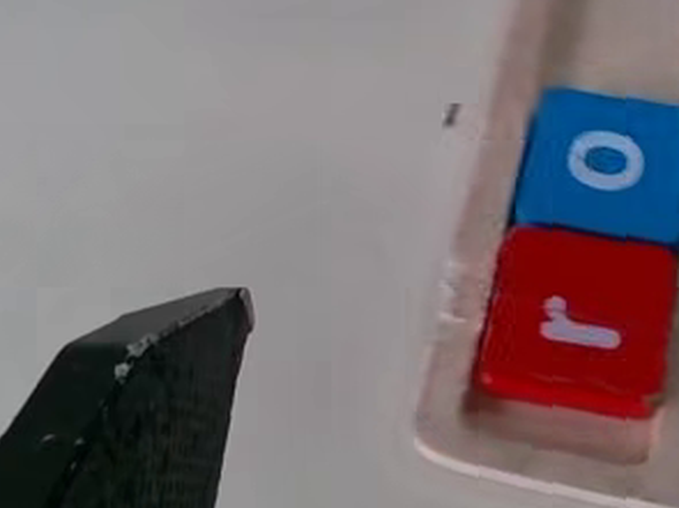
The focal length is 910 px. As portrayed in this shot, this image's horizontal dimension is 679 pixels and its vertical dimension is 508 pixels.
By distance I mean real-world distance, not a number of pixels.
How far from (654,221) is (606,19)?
0.05m

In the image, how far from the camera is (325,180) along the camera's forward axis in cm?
18.3

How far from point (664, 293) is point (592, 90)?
5.1cm

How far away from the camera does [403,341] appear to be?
0.16 m

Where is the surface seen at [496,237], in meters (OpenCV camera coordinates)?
(0.030, -0.003, 0.170)

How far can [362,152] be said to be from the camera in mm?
184

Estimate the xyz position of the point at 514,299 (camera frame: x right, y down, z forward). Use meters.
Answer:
(0.031, 0.008, 0.158)

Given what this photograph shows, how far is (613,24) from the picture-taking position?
0.19m

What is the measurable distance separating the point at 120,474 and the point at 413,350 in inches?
3.80

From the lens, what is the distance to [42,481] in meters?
0.07

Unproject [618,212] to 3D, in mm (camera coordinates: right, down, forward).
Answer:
(51, -8, 163)

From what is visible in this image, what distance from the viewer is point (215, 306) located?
9.3 centimetres

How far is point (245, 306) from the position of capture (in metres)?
0.10

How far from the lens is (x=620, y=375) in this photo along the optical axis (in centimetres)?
14.9

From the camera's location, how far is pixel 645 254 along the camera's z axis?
0.519ft
